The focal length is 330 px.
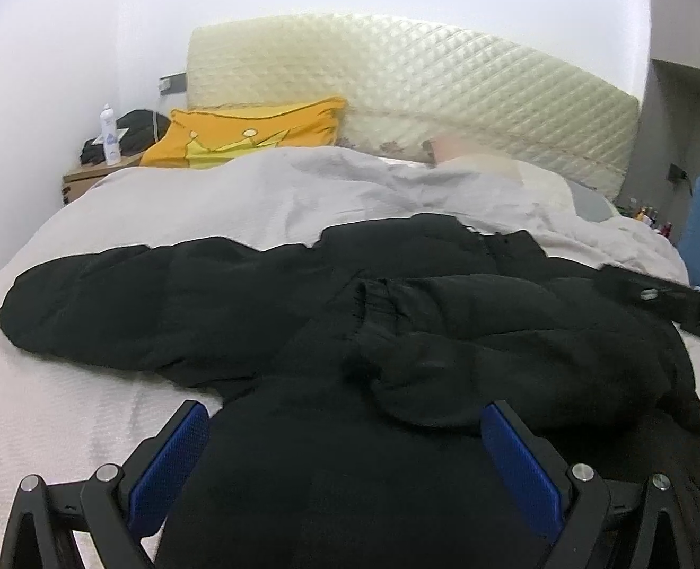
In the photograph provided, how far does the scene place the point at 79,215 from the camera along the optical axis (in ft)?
1.778

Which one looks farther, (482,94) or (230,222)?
(482,94)

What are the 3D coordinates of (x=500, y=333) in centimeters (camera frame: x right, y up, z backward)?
(11.7, -3.6, -23.2)

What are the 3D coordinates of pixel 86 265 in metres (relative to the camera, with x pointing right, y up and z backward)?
(-0.317, 0.029, -0.298)

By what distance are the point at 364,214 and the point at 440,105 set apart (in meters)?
0.715

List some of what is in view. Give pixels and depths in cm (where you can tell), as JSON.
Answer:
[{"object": "nightstand", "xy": [86, 174], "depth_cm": 85.8}, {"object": "black puffer jacket", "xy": [351, 481], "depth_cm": 17.8}, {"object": "white bottle", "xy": [108, 134], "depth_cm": 81.1}, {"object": "yellow pillow", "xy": [245, 131], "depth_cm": 89.9}, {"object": "bed", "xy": [7, 418]}, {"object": "quilted cream headboard", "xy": [431, 94], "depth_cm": 94.4}]

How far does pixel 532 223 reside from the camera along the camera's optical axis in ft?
1.926

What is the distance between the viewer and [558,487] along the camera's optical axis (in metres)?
0.057

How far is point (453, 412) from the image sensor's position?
191 millimetres

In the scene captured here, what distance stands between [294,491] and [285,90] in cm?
114.9

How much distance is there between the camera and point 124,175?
0.705 metres

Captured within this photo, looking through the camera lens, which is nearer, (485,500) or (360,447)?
(485,500)

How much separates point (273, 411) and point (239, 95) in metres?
1.144

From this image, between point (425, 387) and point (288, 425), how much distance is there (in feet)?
0.319

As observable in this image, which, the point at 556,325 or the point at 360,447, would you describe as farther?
the point at 556,325

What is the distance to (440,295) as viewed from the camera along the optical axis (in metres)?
0.255

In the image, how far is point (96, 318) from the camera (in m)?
0.256

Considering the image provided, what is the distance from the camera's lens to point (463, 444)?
0.193m
